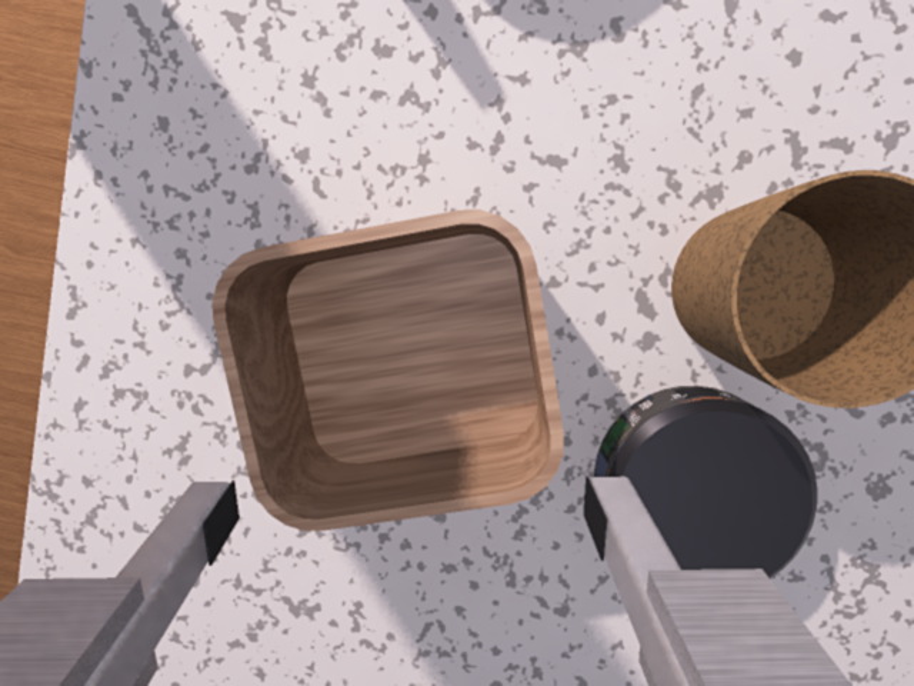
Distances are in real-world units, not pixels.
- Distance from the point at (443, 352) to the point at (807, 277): 16.1 centimetres
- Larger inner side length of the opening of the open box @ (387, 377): 10.6 centimetres
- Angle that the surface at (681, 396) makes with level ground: 89 degrees
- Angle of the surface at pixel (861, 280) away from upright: 3 degrees
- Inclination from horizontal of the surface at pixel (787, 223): 1 degree
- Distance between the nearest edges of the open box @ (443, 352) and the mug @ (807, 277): 5.8 centimetres
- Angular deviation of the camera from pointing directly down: 8 degrees
